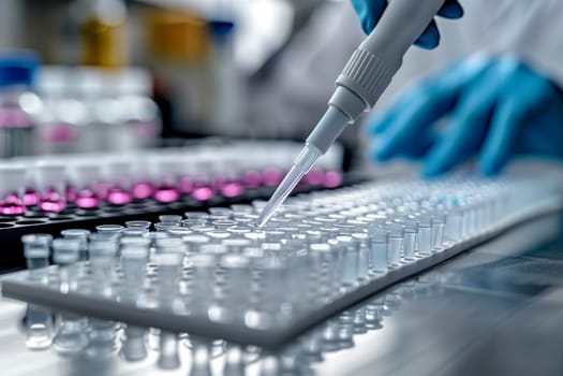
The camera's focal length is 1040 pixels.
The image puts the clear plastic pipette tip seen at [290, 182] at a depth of 0.408m.
